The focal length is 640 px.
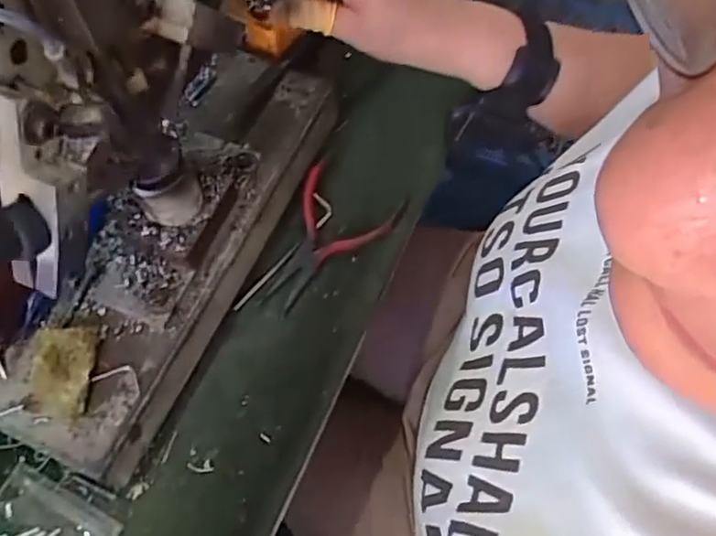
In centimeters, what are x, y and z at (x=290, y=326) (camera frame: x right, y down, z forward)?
(-4.5, 3.9, 43.2)

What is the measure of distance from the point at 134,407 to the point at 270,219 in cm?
15.2

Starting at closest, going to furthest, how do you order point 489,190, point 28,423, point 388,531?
point 28,423 → point 388,531 → point 489,190

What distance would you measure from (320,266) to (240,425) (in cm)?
11.9

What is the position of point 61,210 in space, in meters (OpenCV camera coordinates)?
(-0.125, -0.024, 0.271)

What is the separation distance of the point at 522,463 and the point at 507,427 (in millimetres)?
22

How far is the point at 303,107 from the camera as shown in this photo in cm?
44.9

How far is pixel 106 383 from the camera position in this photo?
1.213 feet

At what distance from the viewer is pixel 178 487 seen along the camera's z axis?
1.283 feet

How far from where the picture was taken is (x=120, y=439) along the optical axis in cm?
35.7

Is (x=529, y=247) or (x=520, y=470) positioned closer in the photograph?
(x=520, y=470)

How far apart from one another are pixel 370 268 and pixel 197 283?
0.403ft

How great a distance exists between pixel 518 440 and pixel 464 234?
0.379 metres

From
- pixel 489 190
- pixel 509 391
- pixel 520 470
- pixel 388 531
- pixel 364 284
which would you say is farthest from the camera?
pixel 489 190

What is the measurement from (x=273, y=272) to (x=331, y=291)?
0.142ft

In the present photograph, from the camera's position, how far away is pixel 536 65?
0.445 m

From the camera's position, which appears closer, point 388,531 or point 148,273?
point 148,273

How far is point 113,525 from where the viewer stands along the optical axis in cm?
38.2

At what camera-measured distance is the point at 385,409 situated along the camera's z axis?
669 millimetres

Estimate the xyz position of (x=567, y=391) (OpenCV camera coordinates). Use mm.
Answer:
(94, 56, 289)

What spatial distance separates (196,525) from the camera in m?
0.384

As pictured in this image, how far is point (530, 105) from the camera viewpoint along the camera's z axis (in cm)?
46.5

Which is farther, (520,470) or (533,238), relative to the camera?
(533,238)
